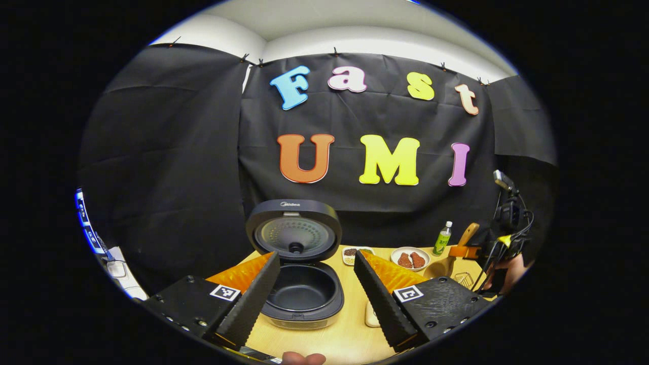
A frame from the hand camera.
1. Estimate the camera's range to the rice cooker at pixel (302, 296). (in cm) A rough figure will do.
About 37 cm.
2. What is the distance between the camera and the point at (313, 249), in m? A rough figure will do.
I'd say 0.40 m.
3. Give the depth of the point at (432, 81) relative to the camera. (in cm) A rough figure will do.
It's about 64 cm away.
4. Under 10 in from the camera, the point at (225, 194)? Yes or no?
no
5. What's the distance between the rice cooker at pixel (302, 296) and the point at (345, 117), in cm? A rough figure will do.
Best guess: 94 cm.
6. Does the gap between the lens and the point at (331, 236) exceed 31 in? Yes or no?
no
